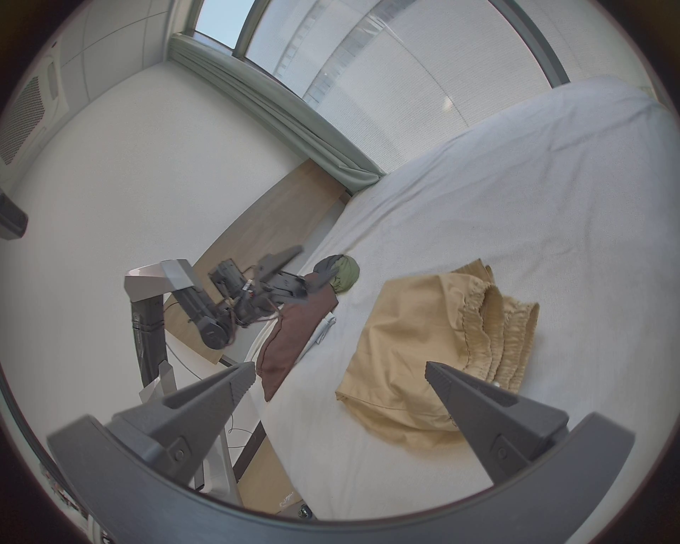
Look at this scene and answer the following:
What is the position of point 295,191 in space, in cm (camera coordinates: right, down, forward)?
(-30.2, -56.7, 119.9)

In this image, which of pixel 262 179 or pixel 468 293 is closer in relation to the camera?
pixel 468 293

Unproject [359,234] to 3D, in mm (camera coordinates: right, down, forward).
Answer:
(81, -153, 729)

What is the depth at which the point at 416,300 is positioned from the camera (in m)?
0.287

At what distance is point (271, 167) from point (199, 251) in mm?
769

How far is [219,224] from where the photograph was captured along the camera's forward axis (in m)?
0.942

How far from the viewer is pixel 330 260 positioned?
0.670 meters

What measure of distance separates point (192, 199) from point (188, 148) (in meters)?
0.416

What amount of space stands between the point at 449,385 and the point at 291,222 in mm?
1197

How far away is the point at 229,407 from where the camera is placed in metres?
0.062

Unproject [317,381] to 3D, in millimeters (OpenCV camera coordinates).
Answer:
(-47, 235, 361)

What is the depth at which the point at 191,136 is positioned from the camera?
0.862m

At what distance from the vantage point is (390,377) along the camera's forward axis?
0.732 ft

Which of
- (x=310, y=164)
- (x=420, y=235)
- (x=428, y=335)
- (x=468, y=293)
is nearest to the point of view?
(x=468, y=293)

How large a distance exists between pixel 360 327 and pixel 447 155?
0.793m

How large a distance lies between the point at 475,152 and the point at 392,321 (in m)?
0.648

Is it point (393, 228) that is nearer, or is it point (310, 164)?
point (393, 228)

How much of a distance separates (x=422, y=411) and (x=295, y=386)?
33.4 cm

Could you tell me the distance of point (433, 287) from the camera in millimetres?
269

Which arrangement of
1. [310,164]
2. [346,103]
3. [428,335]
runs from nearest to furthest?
[428,335]
[346,103]
[310,164]

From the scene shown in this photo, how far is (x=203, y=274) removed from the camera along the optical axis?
828mm

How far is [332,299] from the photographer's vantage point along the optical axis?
54.1cm
